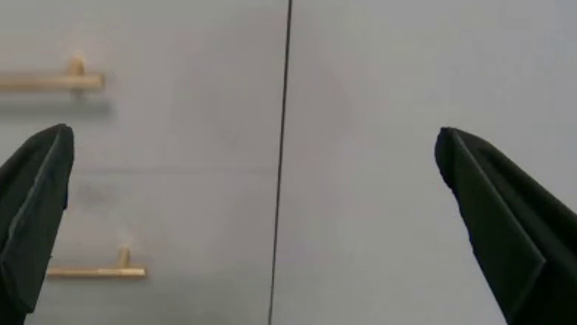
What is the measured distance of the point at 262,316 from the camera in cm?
65.0

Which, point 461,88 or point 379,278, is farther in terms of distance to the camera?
point 379,278

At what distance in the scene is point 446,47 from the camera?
0.388m

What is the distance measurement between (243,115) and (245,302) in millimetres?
303

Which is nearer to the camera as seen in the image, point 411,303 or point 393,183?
point 393,183

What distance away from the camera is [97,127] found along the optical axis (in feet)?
1.285

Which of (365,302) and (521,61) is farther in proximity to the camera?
(365,302)

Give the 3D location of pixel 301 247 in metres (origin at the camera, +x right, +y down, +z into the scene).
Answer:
(0.012, 0.096, 0.553)

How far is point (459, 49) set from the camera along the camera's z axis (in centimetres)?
39.1

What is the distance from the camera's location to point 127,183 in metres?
0.443

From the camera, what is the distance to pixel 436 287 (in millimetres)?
655

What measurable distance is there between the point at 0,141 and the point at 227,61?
8.27 inches

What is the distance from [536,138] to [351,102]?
0.186m

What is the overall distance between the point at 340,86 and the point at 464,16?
10.2 centimetres

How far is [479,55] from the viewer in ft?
1.302

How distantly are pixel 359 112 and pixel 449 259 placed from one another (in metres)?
0.275

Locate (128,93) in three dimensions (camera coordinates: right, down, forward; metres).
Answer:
(-0.128, -0.055, 0.373)

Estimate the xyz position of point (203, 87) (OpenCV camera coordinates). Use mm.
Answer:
(-68, -60, 381)

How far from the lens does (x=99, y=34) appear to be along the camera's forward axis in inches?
13.13

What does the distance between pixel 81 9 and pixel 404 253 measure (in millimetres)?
441

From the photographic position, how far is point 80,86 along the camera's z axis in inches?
13.13
